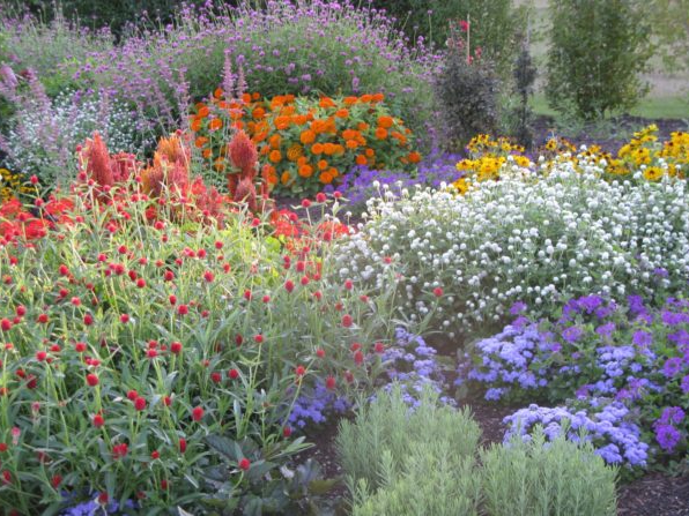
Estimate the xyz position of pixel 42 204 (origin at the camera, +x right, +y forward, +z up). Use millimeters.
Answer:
(-1239, 3444, 218)

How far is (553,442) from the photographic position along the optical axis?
2.82 meters

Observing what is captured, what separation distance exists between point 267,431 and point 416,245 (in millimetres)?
1585

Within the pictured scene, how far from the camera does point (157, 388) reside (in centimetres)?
273

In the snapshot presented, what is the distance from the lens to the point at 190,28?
10.2m

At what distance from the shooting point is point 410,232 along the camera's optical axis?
4.45 m

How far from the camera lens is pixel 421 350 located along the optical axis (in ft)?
12.7

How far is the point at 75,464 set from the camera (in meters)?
2.69

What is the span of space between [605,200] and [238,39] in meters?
5.72

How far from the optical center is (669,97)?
1694 cm

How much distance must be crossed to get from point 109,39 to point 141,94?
5324mm

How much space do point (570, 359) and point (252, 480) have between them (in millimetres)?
1649

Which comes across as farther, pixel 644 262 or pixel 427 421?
pixel 644 262

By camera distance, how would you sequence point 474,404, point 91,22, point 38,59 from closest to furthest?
point 474,404, point 38,59, point 91,22

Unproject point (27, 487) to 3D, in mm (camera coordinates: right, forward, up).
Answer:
(-1034, 2738, -750)

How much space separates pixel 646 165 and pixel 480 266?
2215mm

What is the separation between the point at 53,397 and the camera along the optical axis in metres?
2.75

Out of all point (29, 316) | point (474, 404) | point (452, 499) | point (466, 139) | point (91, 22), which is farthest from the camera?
point (91, 22)

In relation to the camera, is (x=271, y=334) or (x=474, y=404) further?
(x=474, y=404)

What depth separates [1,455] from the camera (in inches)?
104

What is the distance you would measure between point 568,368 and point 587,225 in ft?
3.75

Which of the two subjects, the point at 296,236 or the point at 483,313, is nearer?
the point at 483,313

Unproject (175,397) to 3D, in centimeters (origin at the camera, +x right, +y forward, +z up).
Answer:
(-56, 277, -46)
